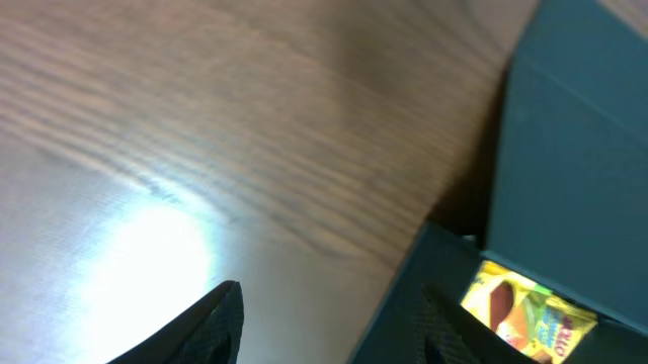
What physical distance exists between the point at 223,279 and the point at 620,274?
12.16 inches

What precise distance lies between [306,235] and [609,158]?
0.884 feet

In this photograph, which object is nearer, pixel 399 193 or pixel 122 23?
pixel 122 23

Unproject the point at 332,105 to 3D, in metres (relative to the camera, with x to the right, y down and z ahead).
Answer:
(0.005, -0.061, 0.260)

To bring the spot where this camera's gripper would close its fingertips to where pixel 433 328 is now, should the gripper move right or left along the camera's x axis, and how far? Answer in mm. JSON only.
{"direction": "right", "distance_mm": 27}

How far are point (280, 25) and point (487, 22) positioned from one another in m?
0.17

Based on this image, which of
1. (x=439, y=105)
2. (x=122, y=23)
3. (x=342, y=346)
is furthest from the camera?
(x=342, y=346)

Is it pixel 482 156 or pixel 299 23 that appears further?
pixel 482 156

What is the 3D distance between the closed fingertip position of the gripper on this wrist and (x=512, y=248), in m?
0.18

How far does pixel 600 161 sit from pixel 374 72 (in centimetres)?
20.8

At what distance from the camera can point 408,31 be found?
0.26 m

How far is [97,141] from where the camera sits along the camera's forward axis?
235 mm

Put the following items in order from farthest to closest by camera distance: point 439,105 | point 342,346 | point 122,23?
point 342,346, point 439,105, point 122,23

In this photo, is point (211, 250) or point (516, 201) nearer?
point (516, 201)

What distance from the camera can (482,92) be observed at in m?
0.28

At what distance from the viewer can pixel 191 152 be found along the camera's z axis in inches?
9.75

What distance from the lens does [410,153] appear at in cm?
27.9

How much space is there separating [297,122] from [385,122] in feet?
0.24

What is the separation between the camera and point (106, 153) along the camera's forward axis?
237mm

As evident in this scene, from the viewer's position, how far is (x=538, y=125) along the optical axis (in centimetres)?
26.0

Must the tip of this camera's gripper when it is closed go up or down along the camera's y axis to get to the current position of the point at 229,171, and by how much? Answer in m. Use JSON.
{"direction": "up", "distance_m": 0.042}

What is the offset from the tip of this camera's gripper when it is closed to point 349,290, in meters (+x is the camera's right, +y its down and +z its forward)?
(0.022, 0.062, 0.196)

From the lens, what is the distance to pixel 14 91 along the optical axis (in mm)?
220

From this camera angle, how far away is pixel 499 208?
222mm

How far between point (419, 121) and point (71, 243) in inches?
11.31

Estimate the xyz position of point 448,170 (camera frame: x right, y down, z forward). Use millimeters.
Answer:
(106, -10, 288)

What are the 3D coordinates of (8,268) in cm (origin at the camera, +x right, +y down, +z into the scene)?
(-23.3, 6.3, 23.8)
